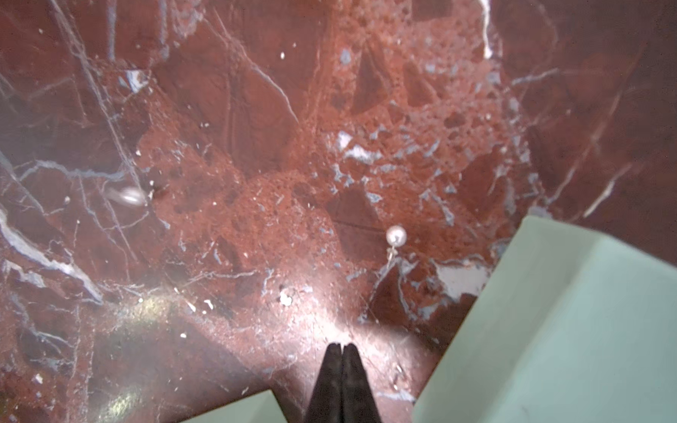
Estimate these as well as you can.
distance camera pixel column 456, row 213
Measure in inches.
around 3.9 in
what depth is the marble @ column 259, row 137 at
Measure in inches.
around 4.5 in
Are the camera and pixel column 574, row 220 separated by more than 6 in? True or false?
false
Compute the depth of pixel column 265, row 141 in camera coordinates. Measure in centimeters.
around 11.4 cm
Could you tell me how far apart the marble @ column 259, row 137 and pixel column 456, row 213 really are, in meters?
around 0.088 m
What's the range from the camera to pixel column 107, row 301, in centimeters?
around 14.7 cm
